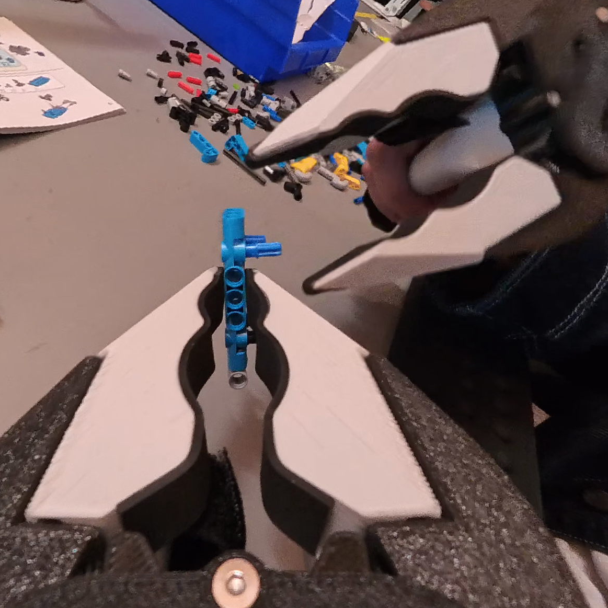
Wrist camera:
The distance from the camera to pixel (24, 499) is 58 millimetres.
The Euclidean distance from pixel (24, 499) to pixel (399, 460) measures 61 millimetres.
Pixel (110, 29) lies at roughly 402 millimetres from the camera.
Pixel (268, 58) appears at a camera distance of 487 millimetres.
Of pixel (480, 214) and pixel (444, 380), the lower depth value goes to pixel (480, 214).
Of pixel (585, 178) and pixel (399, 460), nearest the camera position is pixel (399, 460).
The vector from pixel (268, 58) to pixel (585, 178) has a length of 413 millimetres.
